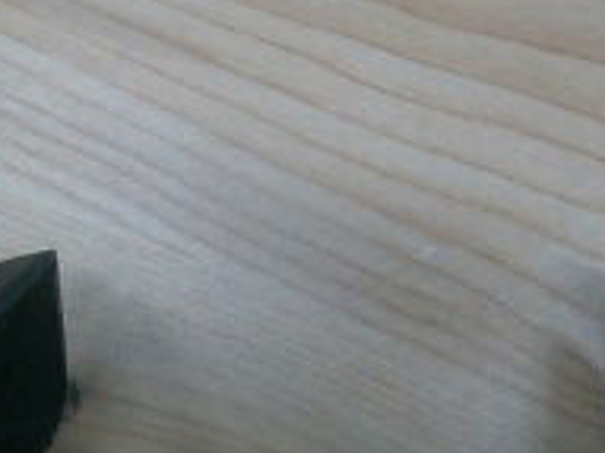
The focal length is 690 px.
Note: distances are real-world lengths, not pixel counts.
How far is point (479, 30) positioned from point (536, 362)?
69mm

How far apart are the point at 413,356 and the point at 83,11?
9.4 cm

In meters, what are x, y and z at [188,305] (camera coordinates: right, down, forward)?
(-0.018, 0.013, 0.107)

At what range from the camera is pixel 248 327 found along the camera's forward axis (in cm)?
10.6

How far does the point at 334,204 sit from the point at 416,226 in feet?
0.047

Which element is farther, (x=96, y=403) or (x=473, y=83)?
(x=473, y=83)

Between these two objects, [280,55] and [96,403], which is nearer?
[96,403]

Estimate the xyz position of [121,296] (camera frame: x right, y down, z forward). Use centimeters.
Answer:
(-2.9, 1.1, 10.7)

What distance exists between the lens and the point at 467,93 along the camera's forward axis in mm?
131

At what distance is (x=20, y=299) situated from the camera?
0.077m

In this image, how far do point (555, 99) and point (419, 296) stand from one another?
5.0 cm

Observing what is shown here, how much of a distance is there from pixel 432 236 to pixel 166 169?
47 millimetres

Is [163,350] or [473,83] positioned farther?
[473,83]

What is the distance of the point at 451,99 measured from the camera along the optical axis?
0.428ft

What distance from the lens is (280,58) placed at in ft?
0.440

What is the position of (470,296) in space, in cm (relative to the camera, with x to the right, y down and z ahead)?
(2.7, 1.1, 11.0)

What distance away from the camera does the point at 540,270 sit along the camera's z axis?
113 mm

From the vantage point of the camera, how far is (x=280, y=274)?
11.1 cm

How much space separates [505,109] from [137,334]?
77 millimetres

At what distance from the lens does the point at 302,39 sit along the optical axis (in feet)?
0.448

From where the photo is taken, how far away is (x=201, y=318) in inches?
4.18
